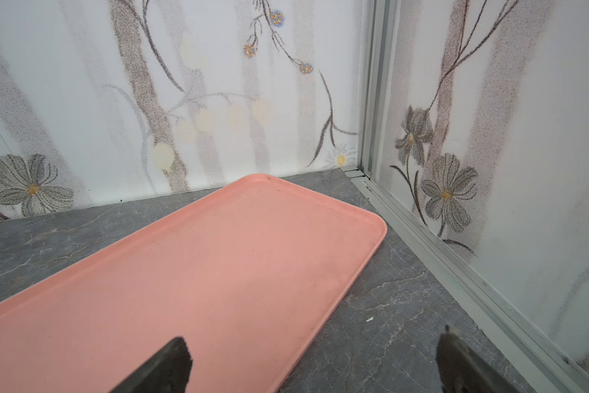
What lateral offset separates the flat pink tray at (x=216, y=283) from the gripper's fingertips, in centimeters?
10.3 centimeters to the left
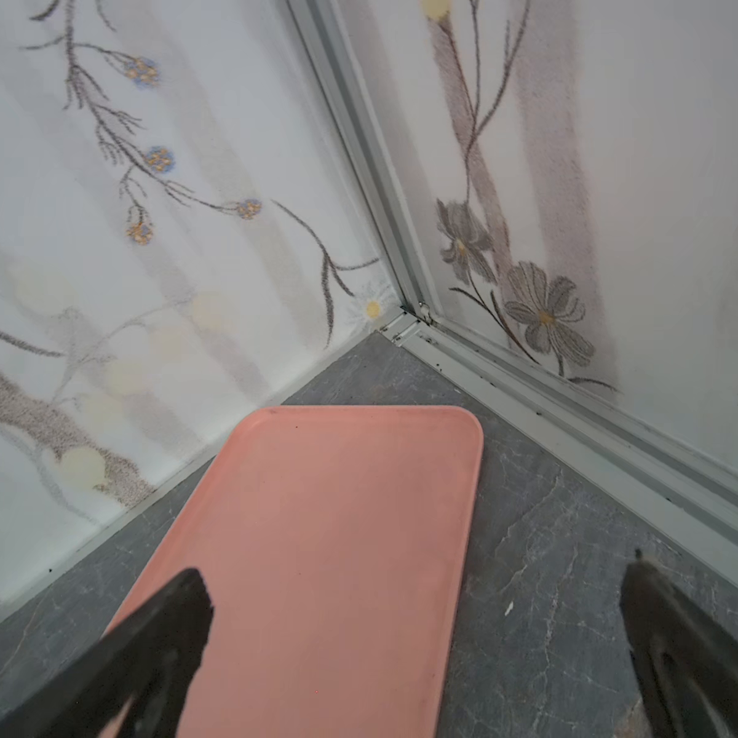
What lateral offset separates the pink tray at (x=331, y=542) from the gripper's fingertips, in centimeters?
6.1 centimeters to the left
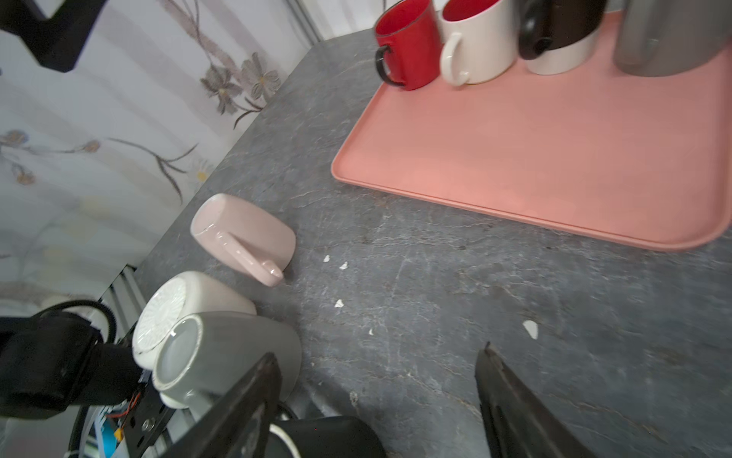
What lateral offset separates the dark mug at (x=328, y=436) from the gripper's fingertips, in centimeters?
2.9 centimeters to the left
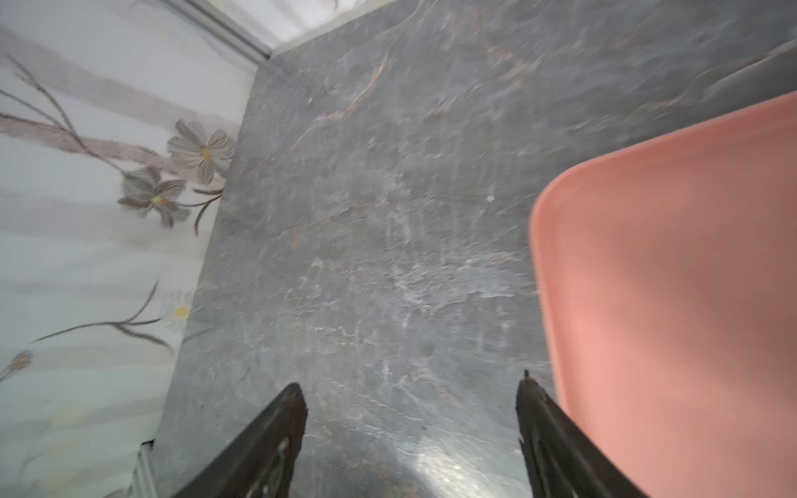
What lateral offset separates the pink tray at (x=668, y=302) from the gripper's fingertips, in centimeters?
12.4 centimeters to the right
